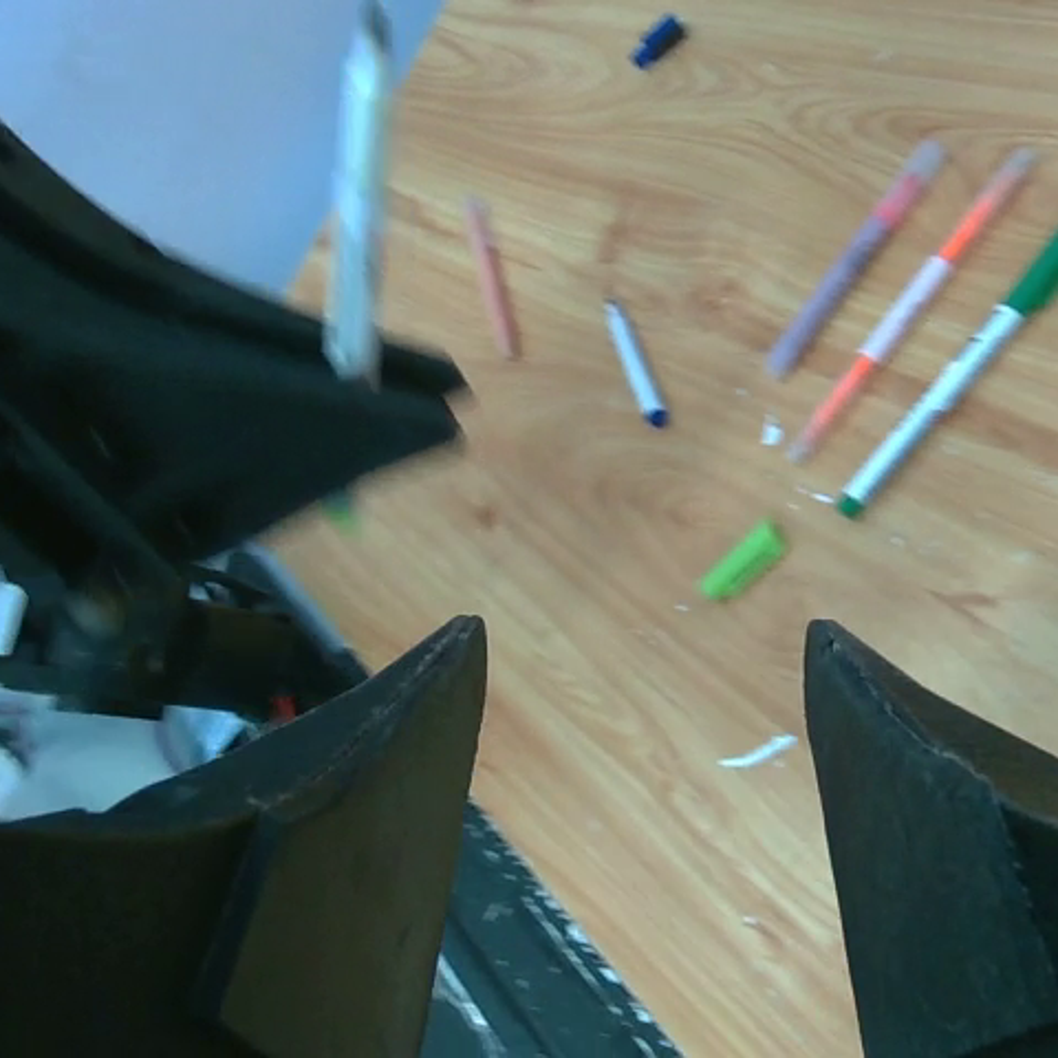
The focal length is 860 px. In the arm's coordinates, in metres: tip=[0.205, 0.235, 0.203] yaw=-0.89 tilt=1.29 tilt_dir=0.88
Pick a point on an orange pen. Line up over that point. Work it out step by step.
Orange pen: pixel (929, 281)
Spot straight below the gripper: (936, 744)
Error right in the image: about 0.021 m
Error up in the image: about 0.181 m
Image right, in the arm's axes = (cos(yaw), sin(yaw)) = (cos(-0.89), sin(-0.89)) = (0.629, -0.777)
Image up, in the arm's axes = (-sin(yaw), cos(yaw)) = (0.777, 0.629)
Move = error right * image right + error up * image up = 0.021 * (0.629, -0.777) + 0.181 * (0.777, 0.629) = (0.154, 0.098) m
Target = tip + move = (0.205, 0.235) + (0.154, 0.098) = (0.359, 0.333) m
Distance to move = sqrt(0.154^2 + 0.098^2) = 0.183 m
Lined up already (within 0.02 m)? 0.183 >= 0.02, so no
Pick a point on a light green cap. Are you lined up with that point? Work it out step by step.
Light green cap: pixel (761, 549)
Spot straight below the gripper: (936, 744)
Error right in the image: about -0.062 m
Error up in the image: about 0.082 m
Image right, in the arm's axes = (cos(yaw), sin(yaw)) = (cos(-0.89), sin(-0.89)) = (0.629, -0.777)
Image up, in the arm's axes = (-sin(yaw), cos(yaw)) = (0.777, 0.629)
Move = error right * image right + error up * image up = -0.062 * (0.629, -0.777) + 0.082 * (0.777, 0.629) = (0.025, 0.100) m
Target = tip + move = (0.205, 0.235) + (0.025, 0.100) = (0.230, 0.335) m
Distance to move = sqrt(0.025^2 + 0.100^2) = 0.103 m
Lined up (within 0.02 m)? 0.103 >= 0.02, so no
